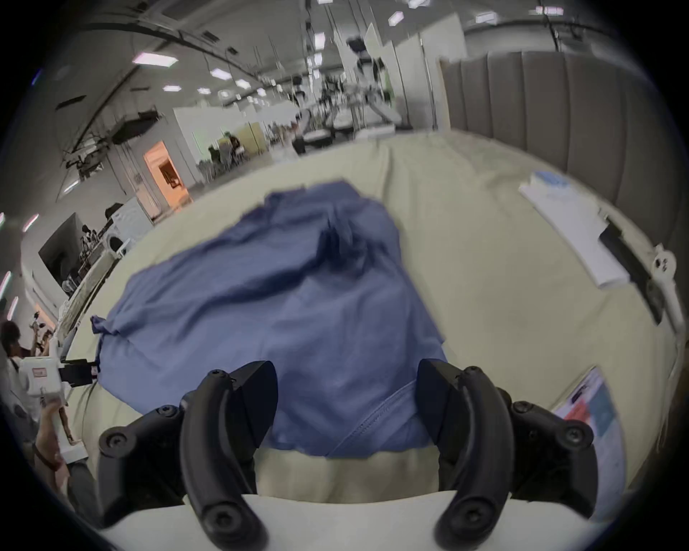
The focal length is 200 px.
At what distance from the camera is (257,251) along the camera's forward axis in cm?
24.6

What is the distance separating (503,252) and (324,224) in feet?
0.671

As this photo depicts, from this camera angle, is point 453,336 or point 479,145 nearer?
point 453,336

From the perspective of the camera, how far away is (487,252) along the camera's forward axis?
16.5 cm

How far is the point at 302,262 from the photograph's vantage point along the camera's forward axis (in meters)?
0.201

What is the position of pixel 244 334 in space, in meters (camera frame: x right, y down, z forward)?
(-0.089, 0.053, 0.164)

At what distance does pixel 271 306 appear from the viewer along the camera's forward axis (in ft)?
0.601

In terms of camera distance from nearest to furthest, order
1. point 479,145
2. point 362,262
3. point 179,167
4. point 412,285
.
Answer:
point 412,285, point 362,262, point 479,145, point 179,167

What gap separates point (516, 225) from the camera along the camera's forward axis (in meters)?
0.179

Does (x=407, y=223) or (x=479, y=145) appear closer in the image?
(x=407, y=223)

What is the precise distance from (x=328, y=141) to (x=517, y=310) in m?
3.941

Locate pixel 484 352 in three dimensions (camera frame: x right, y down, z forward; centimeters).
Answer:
(9.2, 5.0, 10.8)

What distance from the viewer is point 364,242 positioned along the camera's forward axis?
0.202 meters

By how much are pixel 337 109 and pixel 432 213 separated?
5.093 m

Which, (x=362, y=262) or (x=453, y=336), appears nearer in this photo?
(x=453, y=336)

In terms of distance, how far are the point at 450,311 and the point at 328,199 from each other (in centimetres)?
22.5

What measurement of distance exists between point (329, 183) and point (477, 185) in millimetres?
241

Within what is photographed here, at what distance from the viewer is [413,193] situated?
27.6 centimetres

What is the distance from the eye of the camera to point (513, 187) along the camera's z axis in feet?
0.779

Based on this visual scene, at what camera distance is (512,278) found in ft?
0.453

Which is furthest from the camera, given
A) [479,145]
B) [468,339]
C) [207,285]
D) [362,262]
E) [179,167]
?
[179,167]

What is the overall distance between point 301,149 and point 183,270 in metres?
3.727

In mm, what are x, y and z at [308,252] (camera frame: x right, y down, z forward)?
(-38, -25, 211)
